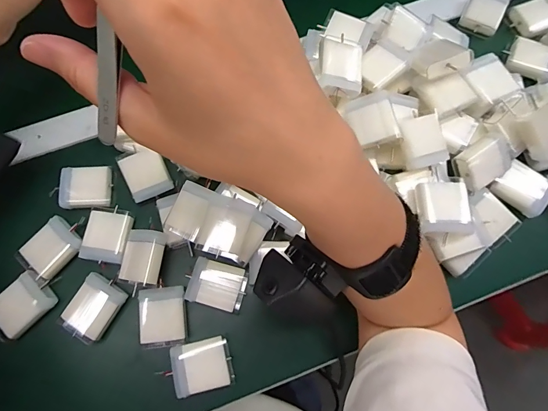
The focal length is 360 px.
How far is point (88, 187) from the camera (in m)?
0.366
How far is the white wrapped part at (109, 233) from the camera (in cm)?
35.6
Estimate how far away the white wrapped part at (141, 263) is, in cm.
34.4
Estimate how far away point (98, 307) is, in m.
0.334
